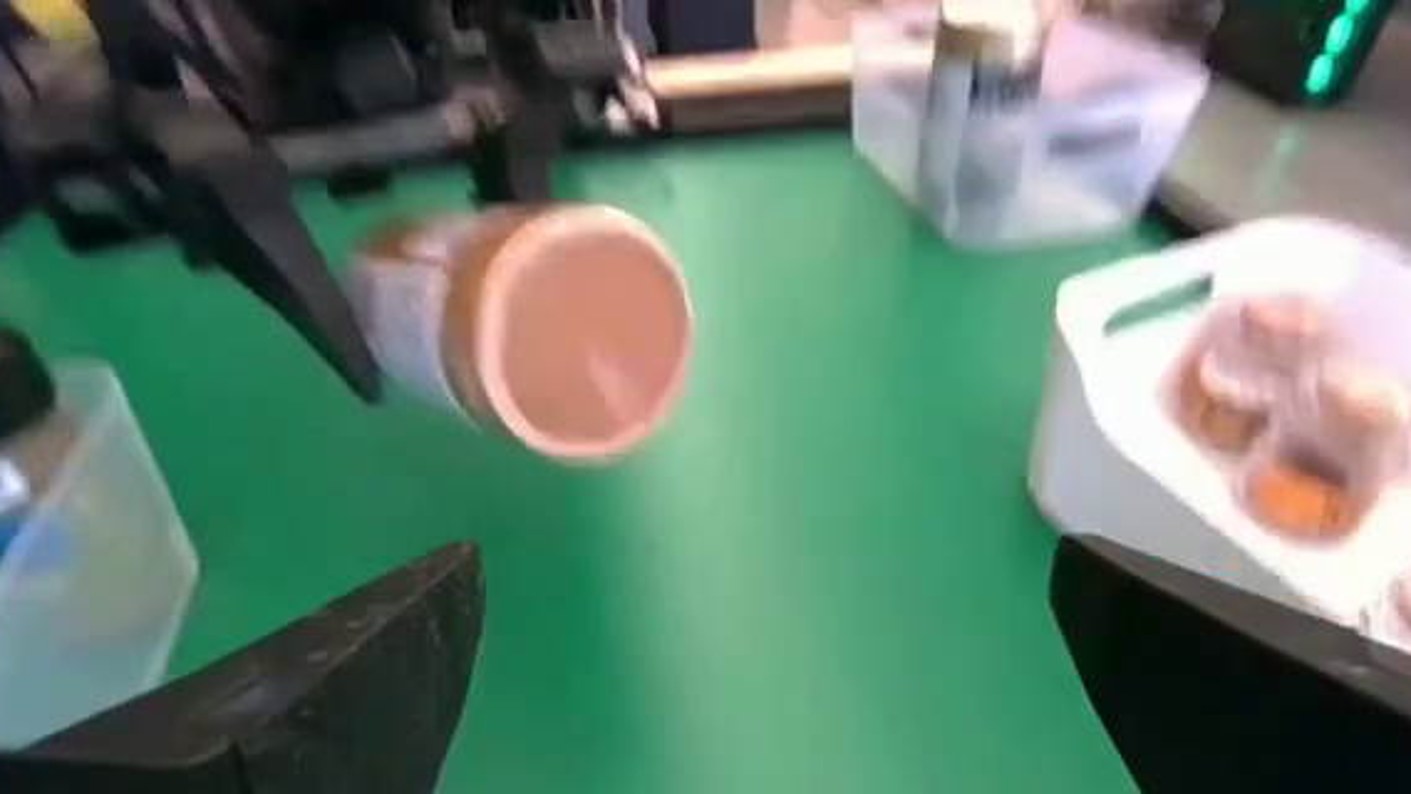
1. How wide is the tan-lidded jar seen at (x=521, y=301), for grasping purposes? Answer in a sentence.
It measures about 51mm.
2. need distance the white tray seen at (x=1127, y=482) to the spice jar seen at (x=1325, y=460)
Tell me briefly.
Just about 76mm.
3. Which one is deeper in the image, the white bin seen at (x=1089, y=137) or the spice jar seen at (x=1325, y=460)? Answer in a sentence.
I think the white bin.
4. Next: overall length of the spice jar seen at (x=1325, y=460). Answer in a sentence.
It measures roughly 61mm.
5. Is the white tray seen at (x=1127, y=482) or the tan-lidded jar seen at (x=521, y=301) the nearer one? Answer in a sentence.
The tan-lidded jar is the nearer one.
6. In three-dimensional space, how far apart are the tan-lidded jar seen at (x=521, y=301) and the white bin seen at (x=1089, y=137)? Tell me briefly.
Estimated: 392mm.
